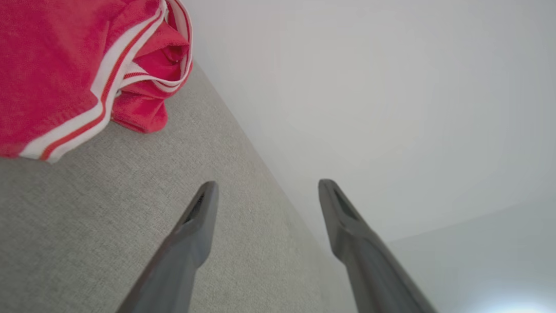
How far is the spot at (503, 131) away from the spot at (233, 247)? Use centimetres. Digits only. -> 65.7
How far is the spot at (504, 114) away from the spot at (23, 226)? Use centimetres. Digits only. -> 77.9
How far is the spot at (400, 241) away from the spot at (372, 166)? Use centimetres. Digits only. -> 33.9
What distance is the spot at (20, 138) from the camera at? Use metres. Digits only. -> 0.118
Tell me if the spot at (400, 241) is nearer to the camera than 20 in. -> No
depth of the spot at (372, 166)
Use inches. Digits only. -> 25.3
